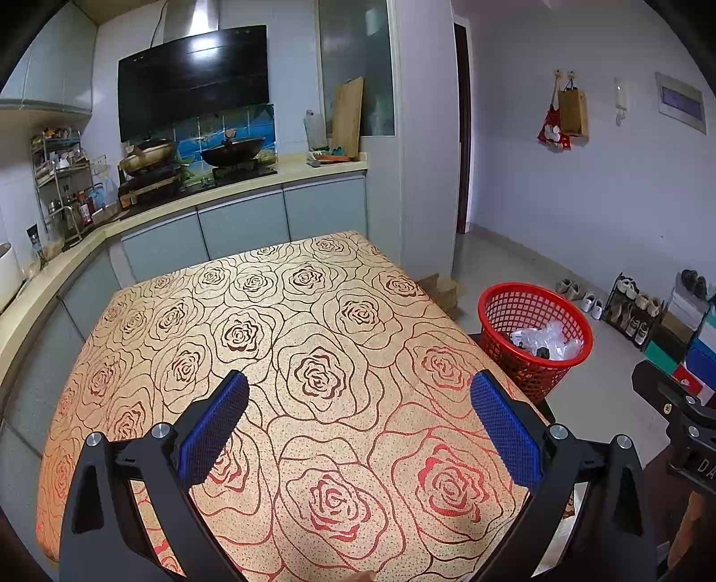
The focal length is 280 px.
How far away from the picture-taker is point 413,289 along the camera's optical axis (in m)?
0.44

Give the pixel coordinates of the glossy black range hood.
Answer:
(193,79)

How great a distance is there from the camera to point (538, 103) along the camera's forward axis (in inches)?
50.92

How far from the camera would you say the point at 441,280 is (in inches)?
50.86

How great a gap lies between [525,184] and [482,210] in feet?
1.82

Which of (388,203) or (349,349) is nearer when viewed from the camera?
(349,349)

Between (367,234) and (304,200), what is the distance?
369 mm

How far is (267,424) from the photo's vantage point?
0.810ft

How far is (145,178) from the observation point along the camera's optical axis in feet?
2.72

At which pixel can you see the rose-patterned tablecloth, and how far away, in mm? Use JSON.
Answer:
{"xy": [314, 357], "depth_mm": 326}

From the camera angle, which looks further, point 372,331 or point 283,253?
point 283,253

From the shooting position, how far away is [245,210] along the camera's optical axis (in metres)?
1.00

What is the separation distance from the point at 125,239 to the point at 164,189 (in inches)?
11.61

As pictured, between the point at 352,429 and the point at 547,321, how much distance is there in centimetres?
41.5

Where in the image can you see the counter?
(53, 272)

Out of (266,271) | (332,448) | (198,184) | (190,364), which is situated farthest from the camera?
(198,184)

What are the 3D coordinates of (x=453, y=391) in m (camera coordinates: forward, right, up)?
(0.270, 0.102, -0.100)

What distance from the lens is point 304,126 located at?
1400 millimetres

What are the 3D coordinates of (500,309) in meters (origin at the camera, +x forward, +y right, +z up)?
(0.458, 0.260, -0.021)

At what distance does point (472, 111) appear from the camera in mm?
1862
